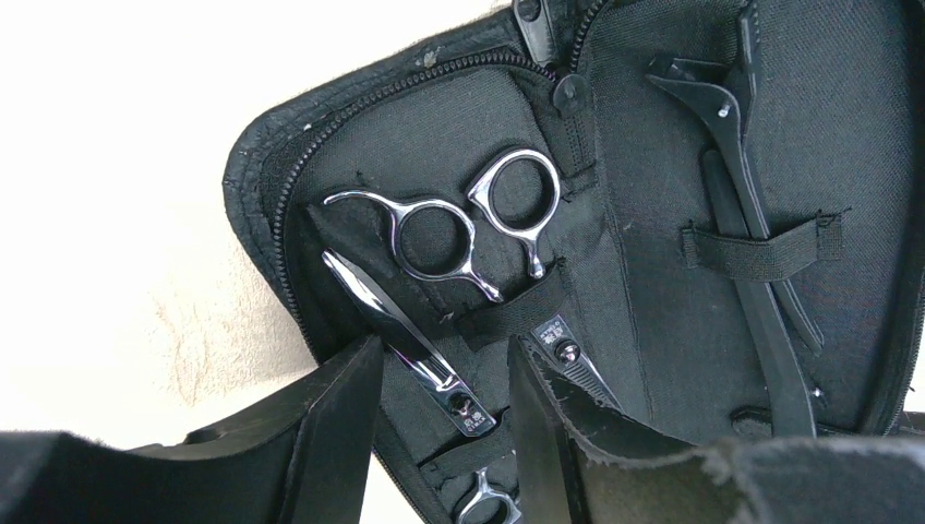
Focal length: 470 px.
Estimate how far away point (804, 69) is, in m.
0.116
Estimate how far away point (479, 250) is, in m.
0.146
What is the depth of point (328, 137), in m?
0.117
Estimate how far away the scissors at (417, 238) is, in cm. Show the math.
Actual size ≈ 2.2 cm
Edge pixels: (407, 272), (429, 199)
Apparent size = sqrt((429 - 407)^2 + (272 - 199)^2) = 76 px
Distance from the camera = focal length * actual size / apparent size = 470 * 2.2 / 76 = 13.6 cm
